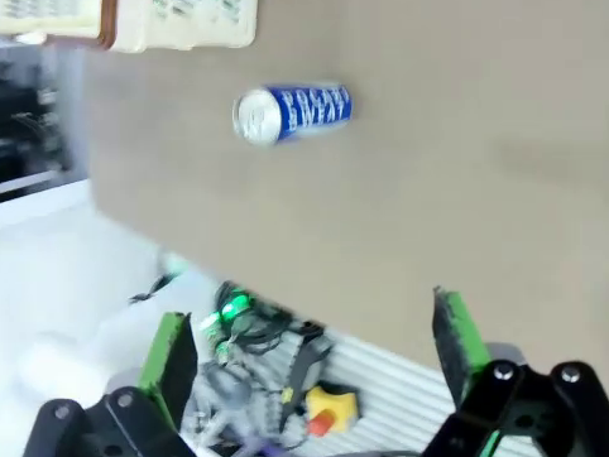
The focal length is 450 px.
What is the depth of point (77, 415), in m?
0.091
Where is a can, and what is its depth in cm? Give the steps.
Location: (273, 114)
Edges: (291, 85), (293, 138)
Apparent size = √((293 − 291)² + (138 − 85)²) = 53 px
Actual size ≈ 4.6 cm
Depth = focal length × actual size / apparent size = 450 × 4.6 / 53 = 39.1 cm
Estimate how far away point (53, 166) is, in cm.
275.4
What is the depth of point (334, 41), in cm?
46.3
